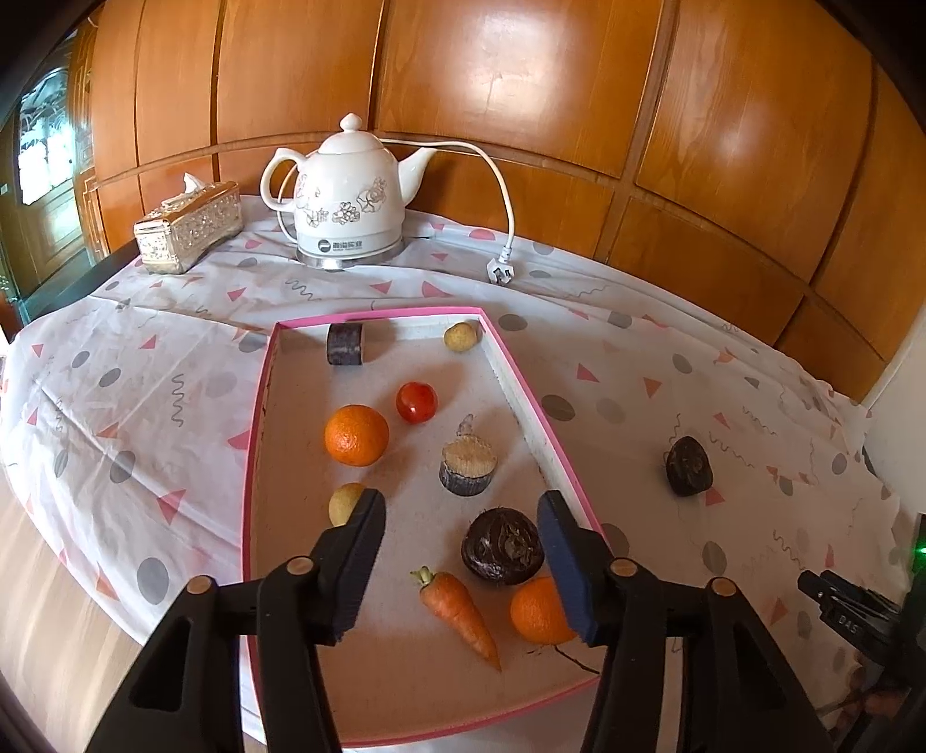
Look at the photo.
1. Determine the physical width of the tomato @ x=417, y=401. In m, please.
0.029 m, roughly.
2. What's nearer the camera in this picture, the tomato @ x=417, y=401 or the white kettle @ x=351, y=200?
Pretty sure it's the tomato.
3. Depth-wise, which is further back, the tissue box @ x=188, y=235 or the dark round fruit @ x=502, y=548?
It would be the tissue box.
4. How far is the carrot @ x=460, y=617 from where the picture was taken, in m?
Somewhere near 0.152 m.
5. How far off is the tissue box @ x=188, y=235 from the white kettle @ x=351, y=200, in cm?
28.0 cm or so.
